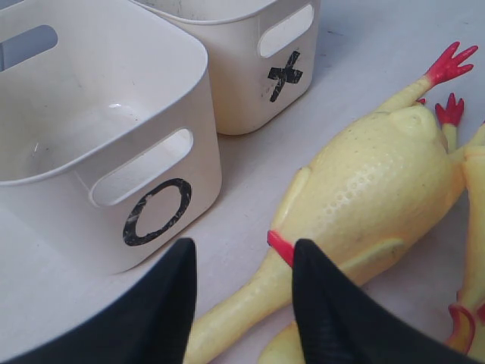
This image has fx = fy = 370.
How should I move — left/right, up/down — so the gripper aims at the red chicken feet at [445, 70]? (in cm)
16.0 centimetres to the right; 3.8 centimetres up
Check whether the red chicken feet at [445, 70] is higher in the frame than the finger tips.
yes
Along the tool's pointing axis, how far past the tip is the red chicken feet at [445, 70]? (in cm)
~20.5 centimetres
